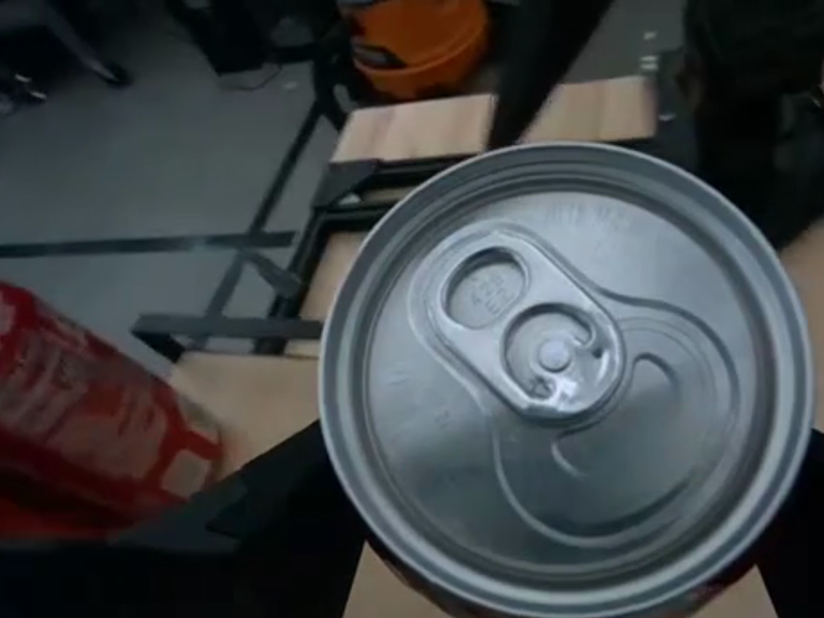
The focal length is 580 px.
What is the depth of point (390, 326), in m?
0.080
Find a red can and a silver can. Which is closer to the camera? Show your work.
Red can: pixel (67, 446), depth ≈ 18.8 cm
Silver can: pixel (569, 383), depth ≈ 7.4 cm
Compare the depths: 7.4 < 18.8
Closer: silver can
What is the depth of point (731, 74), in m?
0.349
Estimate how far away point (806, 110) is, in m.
0.447
